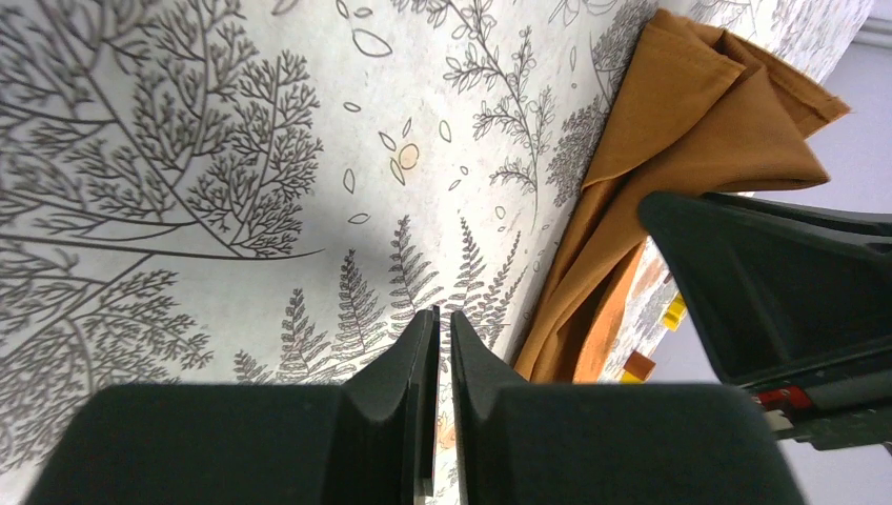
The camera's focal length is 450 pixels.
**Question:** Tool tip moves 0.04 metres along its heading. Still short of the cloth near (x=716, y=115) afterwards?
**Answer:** Yes

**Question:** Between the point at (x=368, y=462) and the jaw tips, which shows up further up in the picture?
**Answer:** The jaw tips

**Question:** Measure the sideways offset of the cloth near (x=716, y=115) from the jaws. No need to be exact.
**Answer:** Right: 0.12 metres

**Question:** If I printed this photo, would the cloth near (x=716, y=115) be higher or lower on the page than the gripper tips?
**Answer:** Higher

